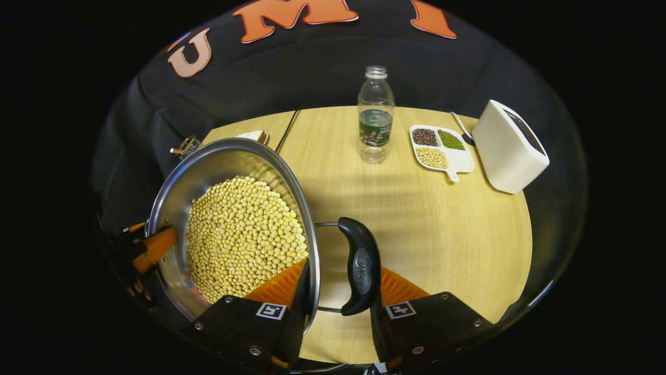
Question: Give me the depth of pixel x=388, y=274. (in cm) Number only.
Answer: 11.1

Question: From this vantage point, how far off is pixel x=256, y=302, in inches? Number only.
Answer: 2.6

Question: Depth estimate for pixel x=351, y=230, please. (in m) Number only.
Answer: 0.120

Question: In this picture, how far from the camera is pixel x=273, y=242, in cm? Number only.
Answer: 17.3

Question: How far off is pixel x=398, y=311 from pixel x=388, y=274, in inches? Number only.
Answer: 2.0

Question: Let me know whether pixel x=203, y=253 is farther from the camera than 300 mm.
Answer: nope

